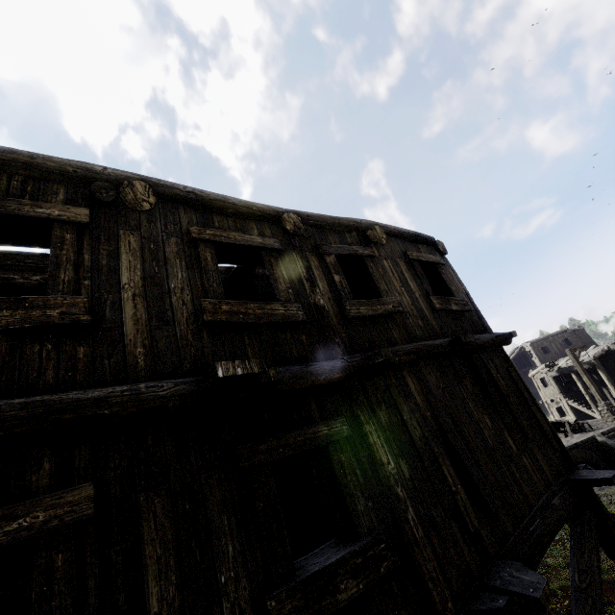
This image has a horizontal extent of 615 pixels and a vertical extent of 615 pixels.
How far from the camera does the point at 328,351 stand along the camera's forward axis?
4168 millimetres

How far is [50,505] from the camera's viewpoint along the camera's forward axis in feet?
6.67

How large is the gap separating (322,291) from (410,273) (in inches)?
100

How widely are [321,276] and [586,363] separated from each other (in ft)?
104

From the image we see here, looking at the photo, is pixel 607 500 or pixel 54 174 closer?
pixel 54 174

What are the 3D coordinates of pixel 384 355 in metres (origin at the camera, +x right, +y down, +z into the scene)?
(1.02, 0.63, 4.07)

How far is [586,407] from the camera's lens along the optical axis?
2655cm

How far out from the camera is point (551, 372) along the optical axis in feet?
95.4

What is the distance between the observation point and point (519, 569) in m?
3.40

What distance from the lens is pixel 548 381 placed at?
29.7m

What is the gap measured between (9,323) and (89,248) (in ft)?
3.52

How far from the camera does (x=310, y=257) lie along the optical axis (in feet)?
16.5

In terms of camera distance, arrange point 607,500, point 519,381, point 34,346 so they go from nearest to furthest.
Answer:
point 34,346 < point 519,381 < point 607,500

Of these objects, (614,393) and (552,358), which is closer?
(614,393)

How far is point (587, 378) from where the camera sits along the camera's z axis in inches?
773

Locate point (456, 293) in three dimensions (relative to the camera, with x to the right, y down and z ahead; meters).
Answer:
(3.33, -0.31, 6.86)

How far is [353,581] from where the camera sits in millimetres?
2717

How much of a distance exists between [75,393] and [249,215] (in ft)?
10.9

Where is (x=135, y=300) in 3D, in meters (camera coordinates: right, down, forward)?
(-1.78, -0.07, 3.17)

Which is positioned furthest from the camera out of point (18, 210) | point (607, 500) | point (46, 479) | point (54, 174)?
point (607, 500)

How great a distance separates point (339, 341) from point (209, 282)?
1.90 m

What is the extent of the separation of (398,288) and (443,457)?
116 inches
